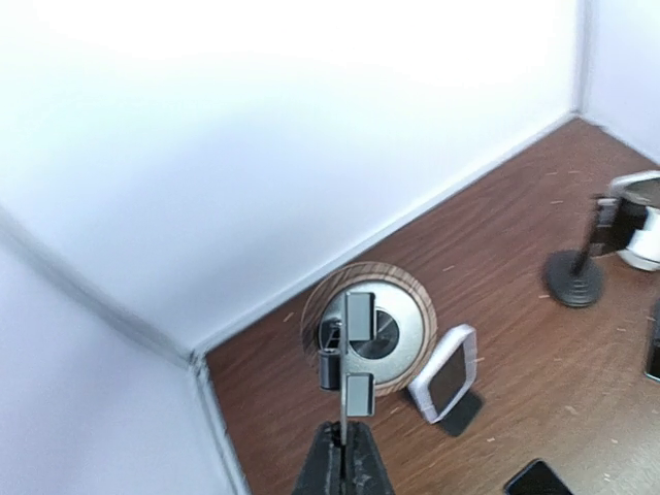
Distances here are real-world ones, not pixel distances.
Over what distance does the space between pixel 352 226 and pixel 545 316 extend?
0.390m

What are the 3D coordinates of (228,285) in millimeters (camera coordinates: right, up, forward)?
(-206, -51, 622)

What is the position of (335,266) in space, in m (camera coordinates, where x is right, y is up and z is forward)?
(-0.007, -0.017, 0.688)

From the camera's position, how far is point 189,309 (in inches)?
24.02

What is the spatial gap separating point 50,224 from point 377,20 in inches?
22.36

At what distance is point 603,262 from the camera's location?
0.506 metres

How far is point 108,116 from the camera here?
350mm

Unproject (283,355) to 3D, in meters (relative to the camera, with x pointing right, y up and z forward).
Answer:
(-0.101, -0.174, 0.601)

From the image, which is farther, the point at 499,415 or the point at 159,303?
the point at 159,303

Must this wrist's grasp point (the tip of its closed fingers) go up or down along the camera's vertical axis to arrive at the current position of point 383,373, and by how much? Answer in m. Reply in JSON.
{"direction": "down", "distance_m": 0.024}

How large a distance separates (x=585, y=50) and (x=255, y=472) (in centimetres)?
117.8

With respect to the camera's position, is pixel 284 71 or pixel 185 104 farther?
pixel 284 71

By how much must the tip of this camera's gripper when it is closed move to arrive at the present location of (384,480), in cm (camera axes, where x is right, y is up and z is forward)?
(0.8, 0.6, -3.0)

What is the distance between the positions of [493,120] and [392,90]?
287 mm

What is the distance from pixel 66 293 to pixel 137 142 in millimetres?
264

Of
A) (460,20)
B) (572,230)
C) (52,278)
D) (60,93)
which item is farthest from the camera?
(572,230)

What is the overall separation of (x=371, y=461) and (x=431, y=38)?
0.600m

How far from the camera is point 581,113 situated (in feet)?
2.469

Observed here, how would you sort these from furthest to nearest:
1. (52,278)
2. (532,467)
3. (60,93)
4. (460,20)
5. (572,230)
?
(572,230), (460,20), (52,278), (532,467), (60,93)

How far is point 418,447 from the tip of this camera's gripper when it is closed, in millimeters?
431

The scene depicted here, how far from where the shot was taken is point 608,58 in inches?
23.15

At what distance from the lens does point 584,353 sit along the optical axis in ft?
1.436

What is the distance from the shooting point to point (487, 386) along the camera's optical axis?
1.526 feet

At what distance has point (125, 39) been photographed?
0.303 metres

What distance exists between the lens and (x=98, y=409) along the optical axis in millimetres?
359

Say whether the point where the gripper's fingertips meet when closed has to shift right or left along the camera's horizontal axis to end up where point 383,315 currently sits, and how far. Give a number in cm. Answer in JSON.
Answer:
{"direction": "right", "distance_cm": 2.8}

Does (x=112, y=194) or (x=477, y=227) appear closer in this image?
(x=112, y=194)
